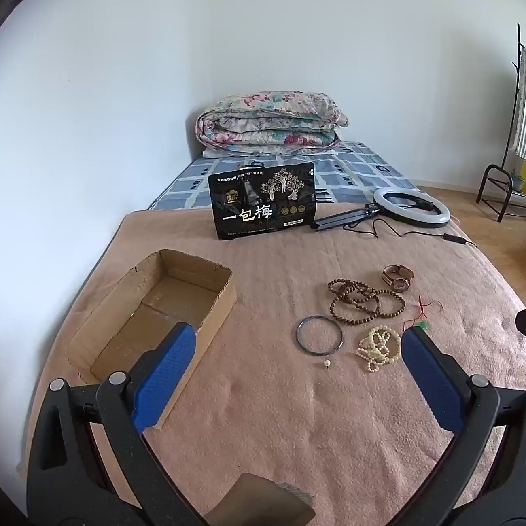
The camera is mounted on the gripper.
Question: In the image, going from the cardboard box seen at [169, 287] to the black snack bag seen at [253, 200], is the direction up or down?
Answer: up

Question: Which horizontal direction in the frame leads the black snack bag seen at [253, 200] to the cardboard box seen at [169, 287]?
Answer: left

